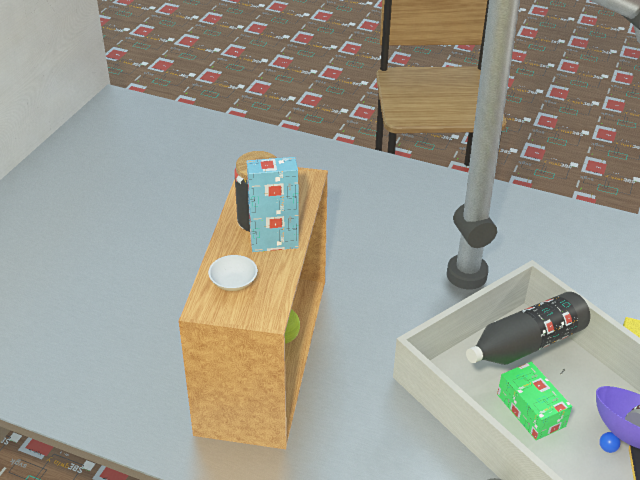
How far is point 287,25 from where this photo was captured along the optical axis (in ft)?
15.73

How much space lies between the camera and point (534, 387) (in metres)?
1.85

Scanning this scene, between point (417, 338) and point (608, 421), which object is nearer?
point (608, 421)

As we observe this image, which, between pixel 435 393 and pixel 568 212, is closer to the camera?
pixel 435 393

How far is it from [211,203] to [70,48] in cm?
64.5

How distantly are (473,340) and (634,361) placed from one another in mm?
338

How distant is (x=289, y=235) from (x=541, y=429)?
0.63 meters

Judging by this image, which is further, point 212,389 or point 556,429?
point 556,429

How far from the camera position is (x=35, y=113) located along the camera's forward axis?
8.290 ft

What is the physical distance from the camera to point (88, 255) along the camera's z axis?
2237 mm

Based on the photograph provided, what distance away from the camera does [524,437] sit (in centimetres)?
184.1

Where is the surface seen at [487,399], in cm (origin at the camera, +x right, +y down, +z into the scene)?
(34.6, 33.0, 191.2)

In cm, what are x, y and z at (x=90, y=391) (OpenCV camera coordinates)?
(-47.6, 31.4, 192.0)

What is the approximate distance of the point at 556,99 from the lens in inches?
168.72

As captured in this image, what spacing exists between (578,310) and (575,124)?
2.37 metres

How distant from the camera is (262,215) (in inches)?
67.15

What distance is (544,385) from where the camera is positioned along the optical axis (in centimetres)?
185.6
